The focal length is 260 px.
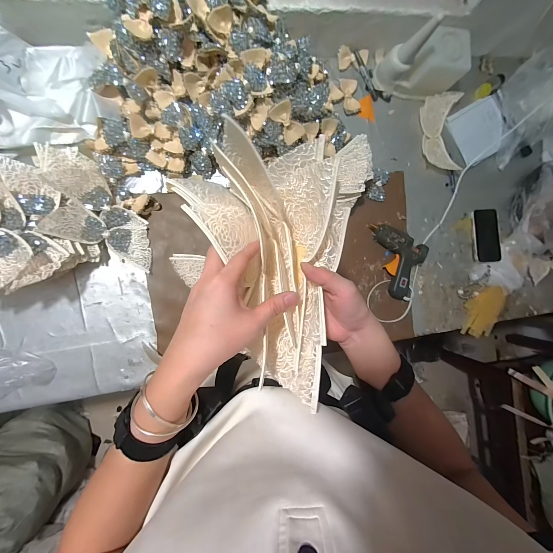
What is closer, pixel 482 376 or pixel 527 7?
pixel 527 7

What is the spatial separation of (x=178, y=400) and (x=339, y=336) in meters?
0.192

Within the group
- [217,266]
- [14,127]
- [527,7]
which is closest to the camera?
[217,266]

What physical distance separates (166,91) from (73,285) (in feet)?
1.568

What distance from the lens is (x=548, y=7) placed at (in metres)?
0.634

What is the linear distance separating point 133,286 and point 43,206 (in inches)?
8.94

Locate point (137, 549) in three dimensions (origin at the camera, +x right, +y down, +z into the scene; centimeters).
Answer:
(-10.3, 20.2, 19.1)

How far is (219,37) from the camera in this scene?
50.2 centimetres

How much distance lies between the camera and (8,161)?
47.5 centimetres

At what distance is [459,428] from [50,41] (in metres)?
2.187

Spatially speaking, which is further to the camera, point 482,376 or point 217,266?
point 482,376

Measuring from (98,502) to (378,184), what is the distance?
800 millimetres

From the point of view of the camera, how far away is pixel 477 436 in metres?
1.587

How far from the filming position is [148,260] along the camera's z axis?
619 mm

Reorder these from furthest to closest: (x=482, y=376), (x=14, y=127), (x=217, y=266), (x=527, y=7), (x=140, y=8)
(x=482, y=376) > (x=527, y=7) > (x=14, y=127) > (x=140, y=8) > (x=217, y=266)

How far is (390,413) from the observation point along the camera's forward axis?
1.008ft

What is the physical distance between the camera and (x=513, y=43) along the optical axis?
2.366 feet

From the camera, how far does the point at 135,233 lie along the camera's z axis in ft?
2.018

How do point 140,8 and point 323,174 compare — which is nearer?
point 323,174

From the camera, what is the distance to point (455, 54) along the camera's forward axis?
631 millimetres

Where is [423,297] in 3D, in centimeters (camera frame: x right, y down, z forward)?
(42.4, 6.0, 74.8)

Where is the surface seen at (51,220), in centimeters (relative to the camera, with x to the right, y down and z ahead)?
(-44.3, -11.1, 51.1)

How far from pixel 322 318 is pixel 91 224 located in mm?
563
